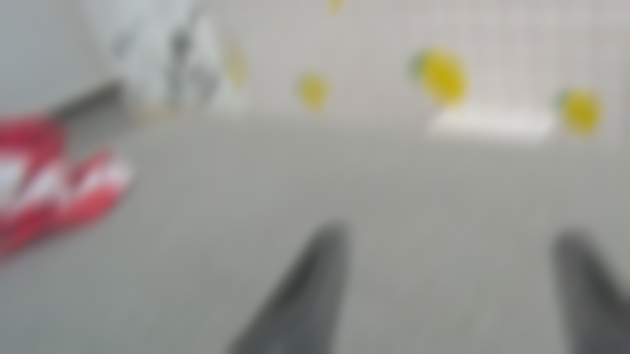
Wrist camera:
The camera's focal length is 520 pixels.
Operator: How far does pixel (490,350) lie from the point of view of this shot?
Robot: roughly 19.1 cm
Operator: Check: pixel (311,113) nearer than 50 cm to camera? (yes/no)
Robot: no
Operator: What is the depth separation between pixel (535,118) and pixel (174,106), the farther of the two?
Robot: roughly 73.0 cm
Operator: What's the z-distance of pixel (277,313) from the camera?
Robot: roughly 9.2 cm
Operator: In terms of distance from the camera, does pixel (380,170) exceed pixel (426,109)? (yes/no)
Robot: no
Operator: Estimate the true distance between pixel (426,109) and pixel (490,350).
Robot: roughly 85.1 cm
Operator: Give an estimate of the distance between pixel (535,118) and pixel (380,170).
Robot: roughly 60.4 cm
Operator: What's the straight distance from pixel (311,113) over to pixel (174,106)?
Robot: roughly 51.1 cm
